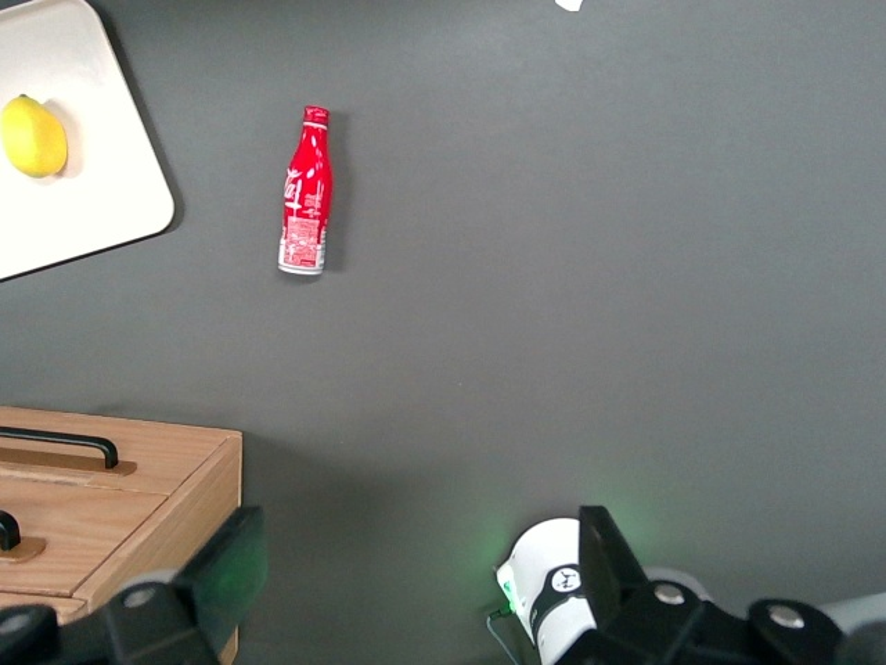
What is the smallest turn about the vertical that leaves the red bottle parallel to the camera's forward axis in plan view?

14°

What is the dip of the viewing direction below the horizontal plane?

77°

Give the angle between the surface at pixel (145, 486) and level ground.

87°

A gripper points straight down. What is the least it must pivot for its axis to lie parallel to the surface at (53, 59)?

89°

